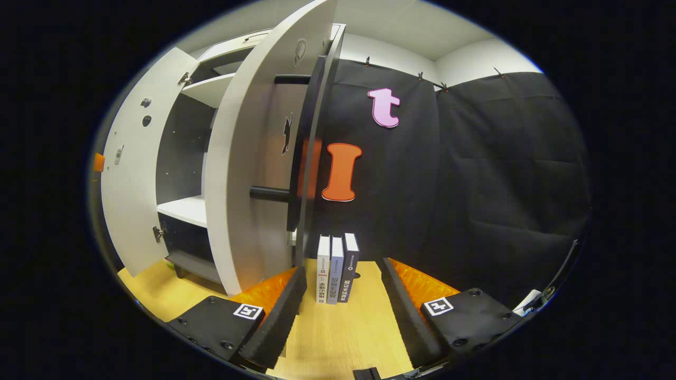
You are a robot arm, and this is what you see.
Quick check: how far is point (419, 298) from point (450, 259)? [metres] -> 0.844 m.
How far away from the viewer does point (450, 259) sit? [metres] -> 0.659 m.
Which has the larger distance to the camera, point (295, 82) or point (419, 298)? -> Point (295, 82).
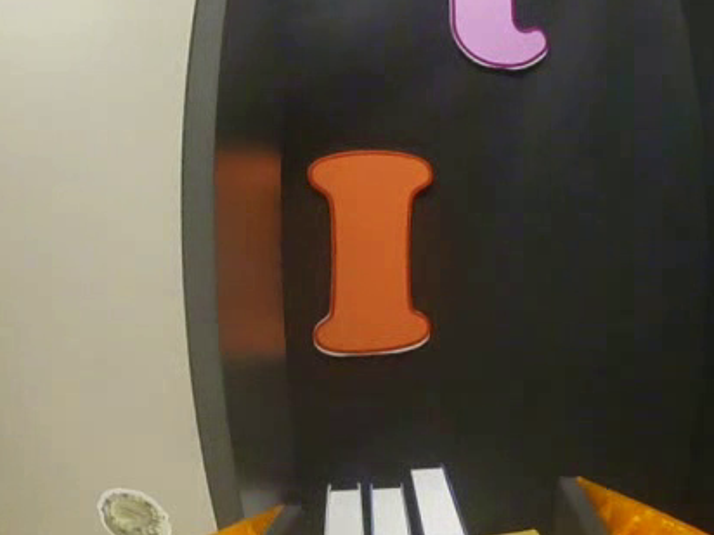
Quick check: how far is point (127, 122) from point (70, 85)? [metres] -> 0.044 m.
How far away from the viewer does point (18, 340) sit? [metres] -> 0.256 m.
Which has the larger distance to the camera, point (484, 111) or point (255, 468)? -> Point (484, 111).
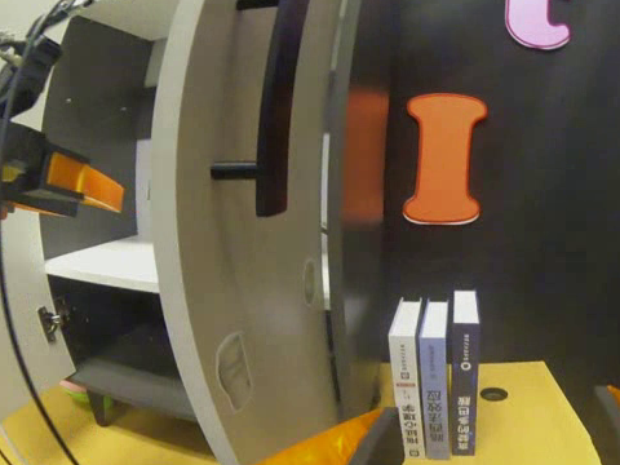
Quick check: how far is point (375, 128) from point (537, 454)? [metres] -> 0.590 m.
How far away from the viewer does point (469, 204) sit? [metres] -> 0.765 m.
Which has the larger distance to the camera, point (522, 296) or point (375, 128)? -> Point (522, 296).
